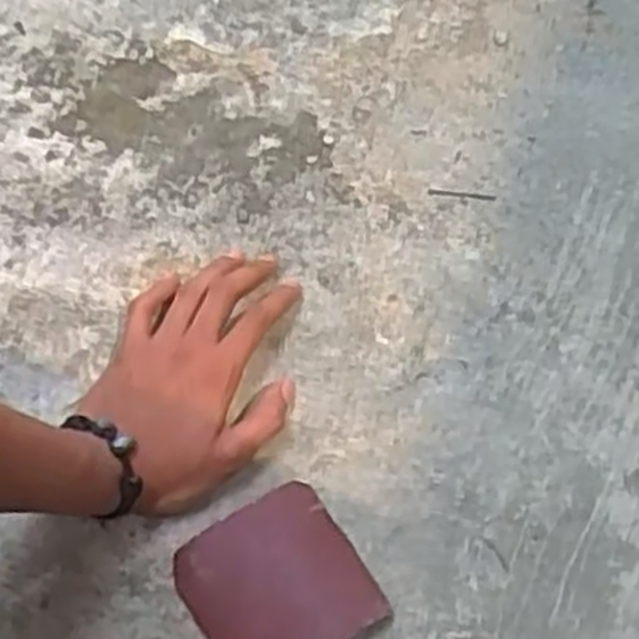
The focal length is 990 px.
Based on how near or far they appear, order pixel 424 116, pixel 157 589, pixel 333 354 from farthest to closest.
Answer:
pixel 424 116
pixel 333 354
pixel 157 589

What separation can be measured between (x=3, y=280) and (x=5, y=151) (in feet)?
0.358

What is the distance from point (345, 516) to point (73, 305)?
23.1cm

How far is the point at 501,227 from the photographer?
0.698 metres

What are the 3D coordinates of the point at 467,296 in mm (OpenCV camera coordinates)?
(101, -15, 669)

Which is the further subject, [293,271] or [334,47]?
[334,47]

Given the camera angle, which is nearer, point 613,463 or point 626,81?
point 613,463

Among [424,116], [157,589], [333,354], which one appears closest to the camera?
[157,589]

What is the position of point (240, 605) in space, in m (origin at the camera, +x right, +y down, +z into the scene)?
(-0.044, 0.161, 0.556)

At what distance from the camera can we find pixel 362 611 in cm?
54.8

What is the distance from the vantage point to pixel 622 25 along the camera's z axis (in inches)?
31.19

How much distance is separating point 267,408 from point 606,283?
0.251m

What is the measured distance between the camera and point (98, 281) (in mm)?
678

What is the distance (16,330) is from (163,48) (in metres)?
0.255

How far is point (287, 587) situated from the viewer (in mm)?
552

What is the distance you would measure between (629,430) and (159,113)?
405 millimetres

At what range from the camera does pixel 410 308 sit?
2.188 feet

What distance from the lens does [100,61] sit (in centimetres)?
76.4

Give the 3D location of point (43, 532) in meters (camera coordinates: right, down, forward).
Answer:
(-0.164, 0.128, 0.600)

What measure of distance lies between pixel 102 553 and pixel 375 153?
336mm

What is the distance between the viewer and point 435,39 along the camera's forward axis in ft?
2.549

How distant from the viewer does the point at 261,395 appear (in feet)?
2.077

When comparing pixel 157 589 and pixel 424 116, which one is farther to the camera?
pixel 424 116
